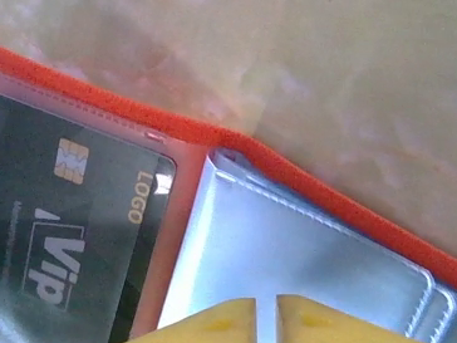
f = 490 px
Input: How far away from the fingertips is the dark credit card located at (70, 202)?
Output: I'd put it at 6.6 centimeters.
